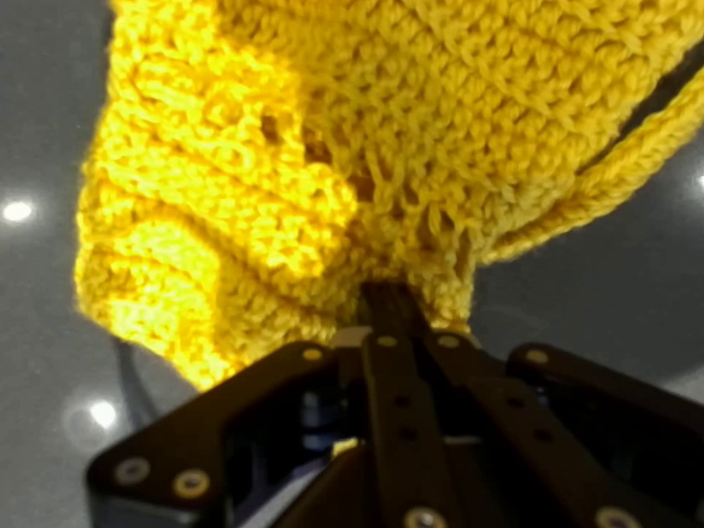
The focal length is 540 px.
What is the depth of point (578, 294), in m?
0.18
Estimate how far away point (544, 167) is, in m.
0.15
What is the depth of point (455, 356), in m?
0.12
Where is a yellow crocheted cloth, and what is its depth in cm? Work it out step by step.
Pixel: (345, 141)
Opposite edges: (82, 194), (630, 194)
Apparent size = 630 - 82 = 548 px
Physical size ≈ 17.0 cm
Depth = focal length · physical size / apparent size = 540 · 17.0 / 548 = 16.8 cm
